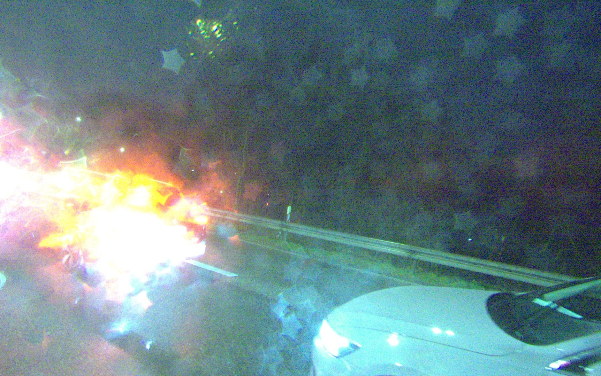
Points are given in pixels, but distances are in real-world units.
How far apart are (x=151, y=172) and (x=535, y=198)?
2309cm

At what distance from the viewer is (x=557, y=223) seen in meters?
11.1

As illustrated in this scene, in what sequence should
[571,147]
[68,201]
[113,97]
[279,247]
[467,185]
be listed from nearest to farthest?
[68,201] → [279,247] → [571,147] → [467,185] → [113,97]

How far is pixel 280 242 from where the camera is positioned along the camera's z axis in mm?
9921

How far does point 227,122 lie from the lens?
642 inches

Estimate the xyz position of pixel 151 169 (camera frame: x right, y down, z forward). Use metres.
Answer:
(-11.49, -1.34, 24.40)

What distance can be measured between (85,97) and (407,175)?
42892 mm

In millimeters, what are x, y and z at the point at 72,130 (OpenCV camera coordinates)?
(-24080, -5782, 33557)

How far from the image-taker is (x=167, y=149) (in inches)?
823

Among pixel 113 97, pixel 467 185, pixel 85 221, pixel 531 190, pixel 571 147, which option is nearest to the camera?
pixel 85 221

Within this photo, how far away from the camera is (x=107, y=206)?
4.37m

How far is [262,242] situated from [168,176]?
40.5ft

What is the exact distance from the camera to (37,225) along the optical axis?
5.11 m

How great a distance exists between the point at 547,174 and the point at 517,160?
148 centimetres

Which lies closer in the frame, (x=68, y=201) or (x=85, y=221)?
(x=85, y=221)

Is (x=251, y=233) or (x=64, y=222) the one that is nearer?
(x=64, y=222)

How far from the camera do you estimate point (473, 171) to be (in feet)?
79.9

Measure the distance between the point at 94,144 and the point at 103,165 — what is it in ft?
48.2

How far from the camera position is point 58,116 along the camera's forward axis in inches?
1284

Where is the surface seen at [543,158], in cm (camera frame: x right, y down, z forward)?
(989, -115, 1279)

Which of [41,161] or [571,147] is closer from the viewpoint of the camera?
[571,147]

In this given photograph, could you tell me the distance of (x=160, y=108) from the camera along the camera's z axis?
38.3 m

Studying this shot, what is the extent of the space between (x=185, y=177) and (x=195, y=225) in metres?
14.3
